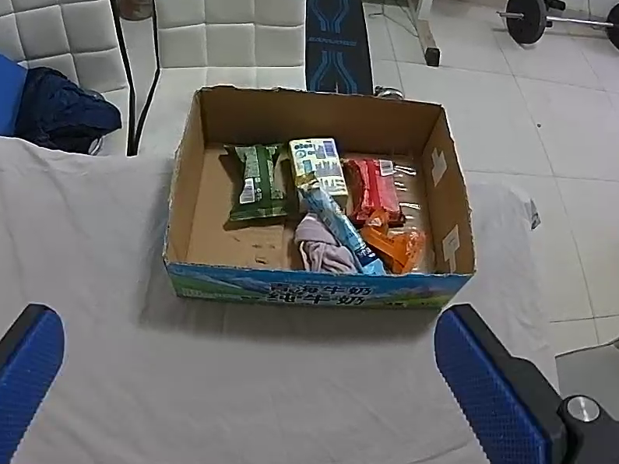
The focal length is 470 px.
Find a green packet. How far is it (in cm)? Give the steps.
Pixel: (262, 198)
Opposite edges: (258, 145), (258, 219)
Size in pixels = 219 - 145 = 74 px
Real size ≈ 10.0 cm
Depth = focal length × real size / size in pixels = 470 × 10.0 / 74 = 63.5 cm
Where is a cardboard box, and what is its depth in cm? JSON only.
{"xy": [413, 142], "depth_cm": 64.4}
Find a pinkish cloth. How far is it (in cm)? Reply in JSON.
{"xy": [322, 254], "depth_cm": 53.9}
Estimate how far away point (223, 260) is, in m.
0.576
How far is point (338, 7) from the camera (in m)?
1.810
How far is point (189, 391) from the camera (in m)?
0.472
